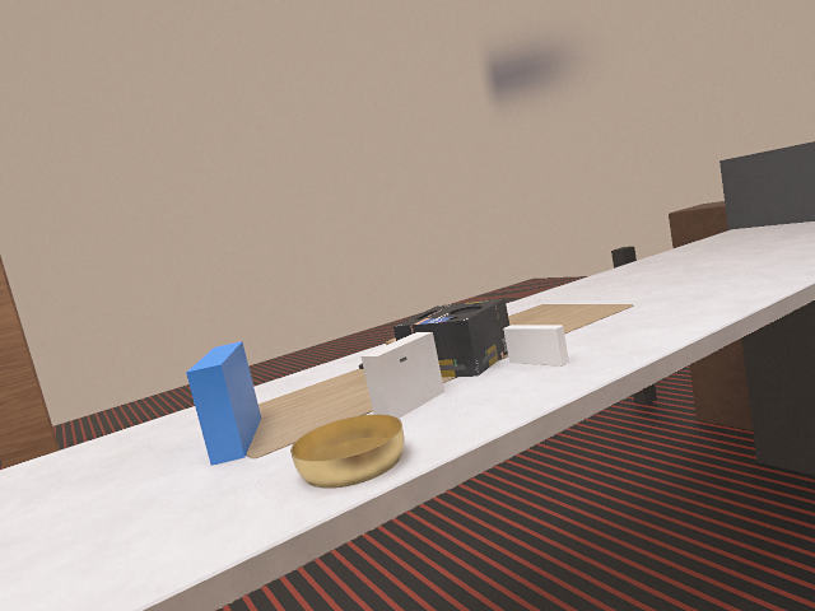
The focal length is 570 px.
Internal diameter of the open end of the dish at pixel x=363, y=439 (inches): 4.1
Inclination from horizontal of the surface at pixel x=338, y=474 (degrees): 79
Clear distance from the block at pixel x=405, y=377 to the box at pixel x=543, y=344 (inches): 4.7
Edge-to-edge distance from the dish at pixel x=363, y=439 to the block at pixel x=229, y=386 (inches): 3.6
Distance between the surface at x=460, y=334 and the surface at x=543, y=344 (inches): 4.2
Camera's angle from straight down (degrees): 82
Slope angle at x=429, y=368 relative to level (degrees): 90
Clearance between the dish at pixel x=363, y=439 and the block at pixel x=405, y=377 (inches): 1.8
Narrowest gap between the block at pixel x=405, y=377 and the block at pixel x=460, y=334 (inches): 1.9
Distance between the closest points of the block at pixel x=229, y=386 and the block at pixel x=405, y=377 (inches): 5.7
